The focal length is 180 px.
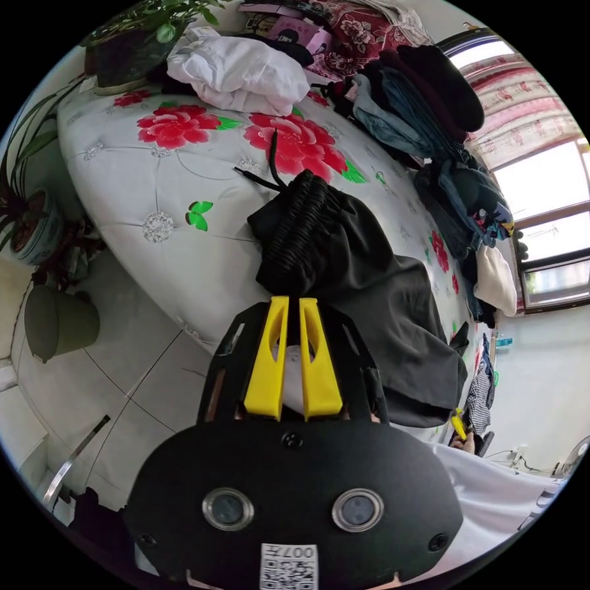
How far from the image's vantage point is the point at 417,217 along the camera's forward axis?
0.42 meters

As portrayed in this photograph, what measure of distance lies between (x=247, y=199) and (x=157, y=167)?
120 mm

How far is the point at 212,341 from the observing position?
0.17m

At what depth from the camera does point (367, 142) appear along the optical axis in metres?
0.37

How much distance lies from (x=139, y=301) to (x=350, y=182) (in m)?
1.01

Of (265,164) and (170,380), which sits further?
(170,380)

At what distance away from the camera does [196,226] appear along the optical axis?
0.16m

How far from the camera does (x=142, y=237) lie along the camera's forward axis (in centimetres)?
13.9

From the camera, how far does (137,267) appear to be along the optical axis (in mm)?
146

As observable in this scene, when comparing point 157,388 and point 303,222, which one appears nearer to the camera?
point 303,222

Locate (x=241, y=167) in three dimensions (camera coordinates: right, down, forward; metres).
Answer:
(-0.070, -0.165, 0.200)

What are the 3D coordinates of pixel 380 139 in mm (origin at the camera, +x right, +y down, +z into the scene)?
(239, -439, 374)

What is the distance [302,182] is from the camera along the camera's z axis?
0.17 m

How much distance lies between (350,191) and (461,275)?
68.6cm

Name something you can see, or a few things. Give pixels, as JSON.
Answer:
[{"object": "flower-printed bed", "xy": [131, 174]}, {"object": "potted plant", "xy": [144, 37]}, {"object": "black pants", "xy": [367, 286]}, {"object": "crumpled white garment", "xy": [243, 73]}]

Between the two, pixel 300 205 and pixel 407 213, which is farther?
pixel 407 213

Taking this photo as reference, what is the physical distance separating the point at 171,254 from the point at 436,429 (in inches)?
29.47

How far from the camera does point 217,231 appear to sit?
0.568 feet
